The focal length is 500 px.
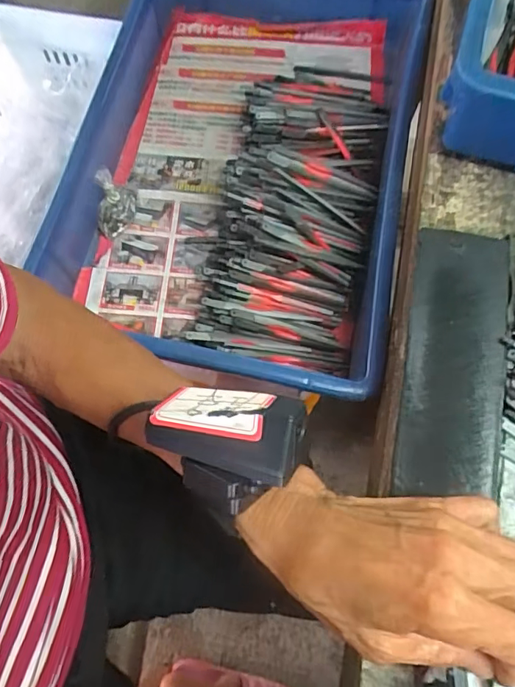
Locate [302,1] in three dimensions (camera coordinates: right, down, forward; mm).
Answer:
(46, -348, 502)

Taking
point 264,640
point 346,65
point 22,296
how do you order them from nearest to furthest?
1. point 22,296
2. point 346,65
3. point 264,640

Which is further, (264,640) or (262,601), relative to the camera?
(264,640)

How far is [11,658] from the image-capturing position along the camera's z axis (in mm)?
281

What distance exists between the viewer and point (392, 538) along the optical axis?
214 millimetres

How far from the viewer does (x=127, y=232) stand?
0.461 meters

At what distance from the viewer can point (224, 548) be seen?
1.368ft

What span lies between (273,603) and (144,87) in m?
0.506

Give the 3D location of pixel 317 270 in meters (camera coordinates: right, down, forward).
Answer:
(0.050, -0.062, 0.419)

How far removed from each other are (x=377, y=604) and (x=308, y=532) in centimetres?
3.8

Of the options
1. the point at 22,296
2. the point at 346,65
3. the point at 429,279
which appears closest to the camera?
the point at 22,296

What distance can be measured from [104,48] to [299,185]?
1.045ft

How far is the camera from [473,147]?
0.354 metres

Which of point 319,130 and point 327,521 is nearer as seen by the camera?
point 327,521

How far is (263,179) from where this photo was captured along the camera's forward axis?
1.391 ft

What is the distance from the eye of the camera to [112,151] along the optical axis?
1.486 feet

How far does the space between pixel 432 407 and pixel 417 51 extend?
1.172 feet

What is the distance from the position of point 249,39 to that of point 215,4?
0.047 m

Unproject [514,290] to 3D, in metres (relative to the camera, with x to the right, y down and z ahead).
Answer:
(0.170, -0.036, 0.336)

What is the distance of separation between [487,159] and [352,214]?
0.115m

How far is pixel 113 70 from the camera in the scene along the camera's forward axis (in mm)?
482

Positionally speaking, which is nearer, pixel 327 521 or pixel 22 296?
pixel 327 521

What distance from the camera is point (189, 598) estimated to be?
1.410ft
